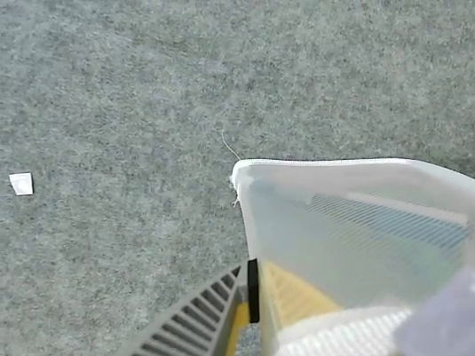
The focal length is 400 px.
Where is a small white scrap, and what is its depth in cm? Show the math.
Position in the image: (19, 184)
Opposite edges: (20, 172), (23, 195)
Size in pixels = √((23 - 20)² + (195 - 172)²) = 23 px
True size ≈ 1.5 cm
Distance = focal length · true size / size in pixels = 400 · 1.5 / 23 = 26.1 cm
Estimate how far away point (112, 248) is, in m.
0.269
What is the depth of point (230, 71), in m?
0.280
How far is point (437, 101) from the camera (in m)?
0.294
